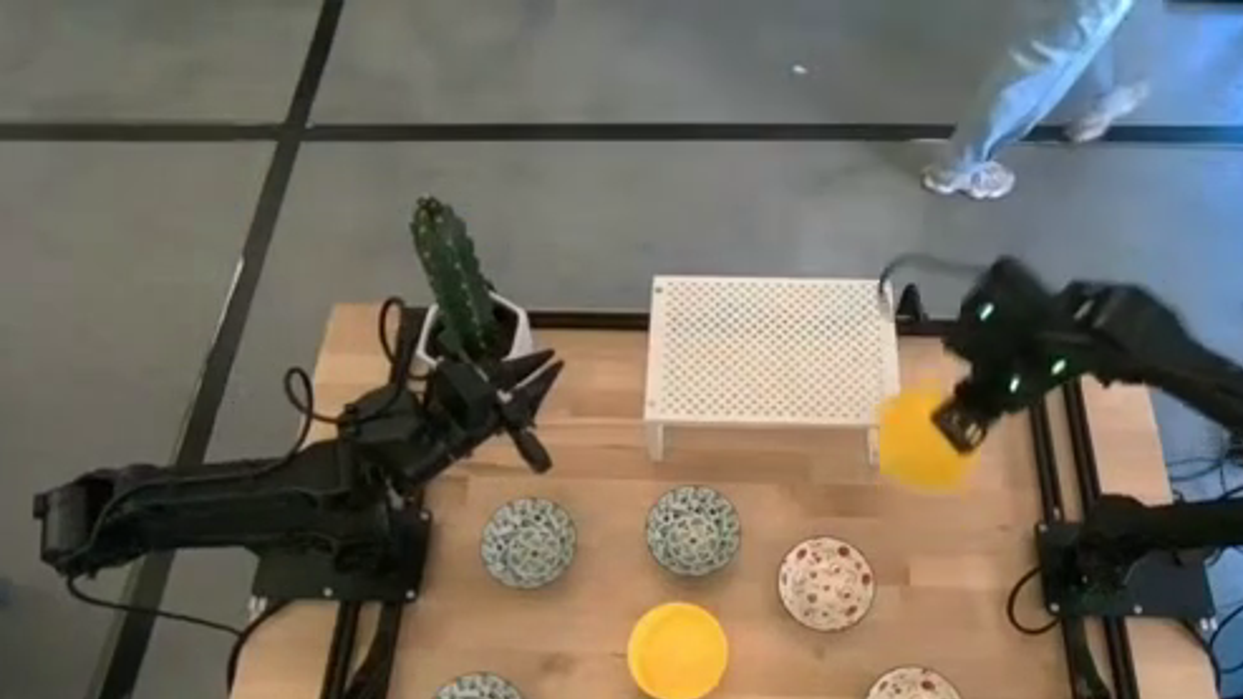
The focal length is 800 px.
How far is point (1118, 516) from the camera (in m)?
0.905
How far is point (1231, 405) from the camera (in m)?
0.661
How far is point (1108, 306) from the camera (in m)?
0.682
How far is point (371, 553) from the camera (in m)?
0.934
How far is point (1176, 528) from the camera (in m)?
0.828
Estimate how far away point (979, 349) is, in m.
0.809
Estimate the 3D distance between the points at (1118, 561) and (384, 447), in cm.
79.8
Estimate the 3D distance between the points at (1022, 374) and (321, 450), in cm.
70.5
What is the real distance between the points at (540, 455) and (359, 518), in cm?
25.6
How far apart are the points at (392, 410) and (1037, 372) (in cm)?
61.4
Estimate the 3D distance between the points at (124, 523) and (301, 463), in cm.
15.9
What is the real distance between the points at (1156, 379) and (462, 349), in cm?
67.4
